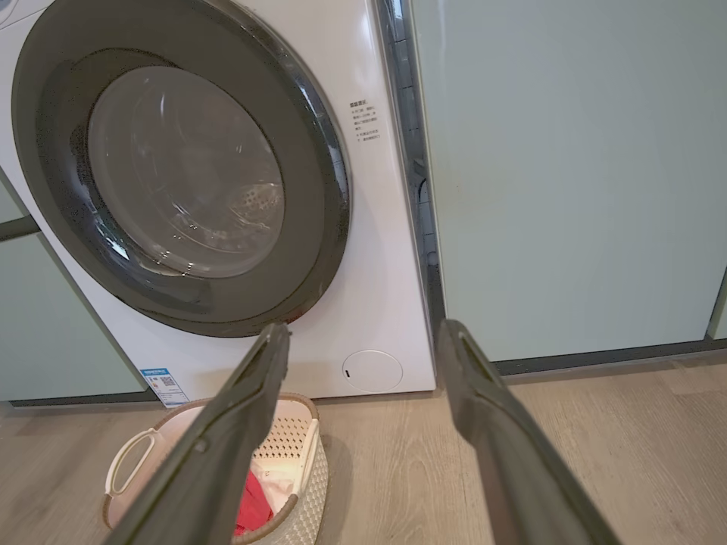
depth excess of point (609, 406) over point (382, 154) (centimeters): 14.4
